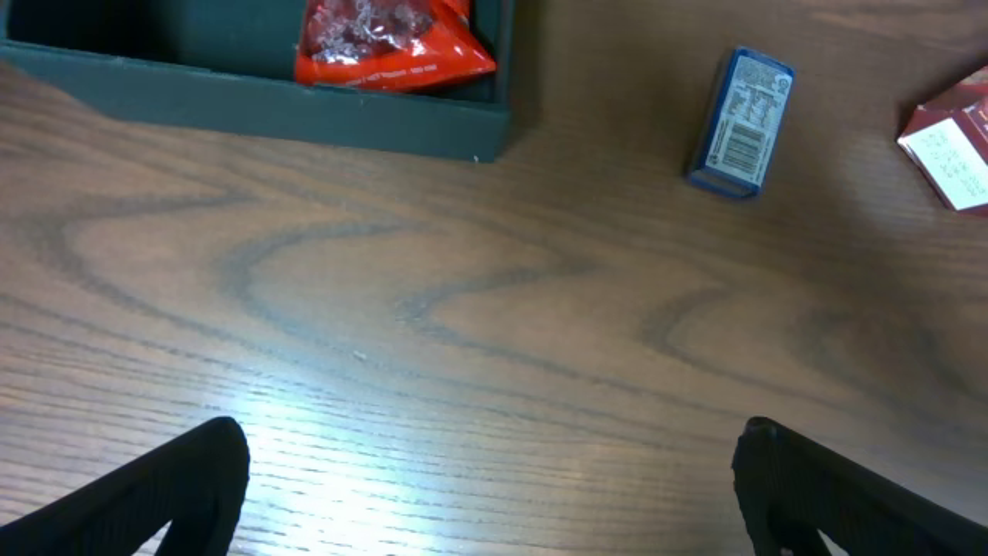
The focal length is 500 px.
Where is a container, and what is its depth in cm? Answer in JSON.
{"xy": [233, 84], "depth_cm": 20.0}
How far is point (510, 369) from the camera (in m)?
0.279
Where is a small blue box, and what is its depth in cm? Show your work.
Pixel: (744, 121)
Opposite edges: (720, 194), (765, 54)
Apparent span = √((765 − 720)² + (194 − 54)²) = 147 px
Real span ≈ 8.1 cm
Depth = focal length × real span / apparent span = 500 × 8.1 / 147 = 27.6 cm
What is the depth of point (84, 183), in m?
0.262
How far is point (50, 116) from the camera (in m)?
0.262
